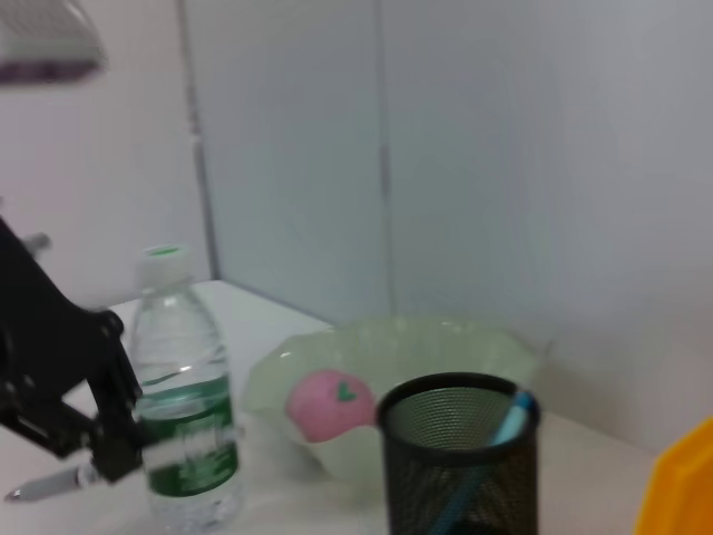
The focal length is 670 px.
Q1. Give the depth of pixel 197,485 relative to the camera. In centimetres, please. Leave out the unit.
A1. 41.8

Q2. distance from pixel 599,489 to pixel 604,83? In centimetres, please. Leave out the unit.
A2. 26.5

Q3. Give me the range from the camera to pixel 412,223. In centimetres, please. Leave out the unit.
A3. 62.0

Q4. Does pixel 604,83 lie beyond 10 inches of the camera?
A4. Yes

